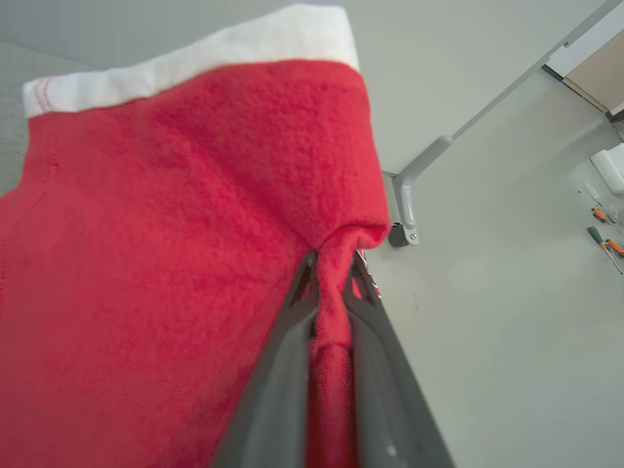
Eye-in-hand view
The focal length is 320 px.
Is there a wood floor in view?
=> no
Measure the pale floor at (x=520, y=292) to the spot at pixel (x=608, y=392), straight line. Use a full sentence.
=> The distance separating the pale floor at (x=520, y=292) and the spot at pixel (x=608, y=392) is roughly 19.7 inches.
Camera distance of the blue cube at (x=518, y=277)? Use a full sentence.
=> No blue cube in view, so I can't say.
